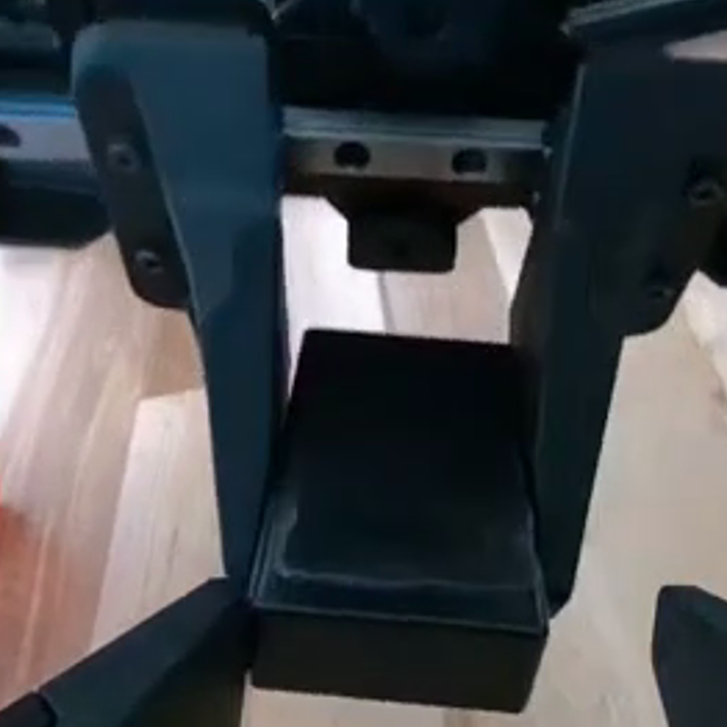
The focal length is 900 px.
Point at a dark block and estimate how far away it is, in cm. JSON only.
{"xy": [398, 575], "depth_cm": 10.4}
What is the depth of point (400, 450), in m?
0.12
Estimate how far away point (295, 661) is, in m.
0.11
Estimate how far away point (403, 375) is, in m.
0.13
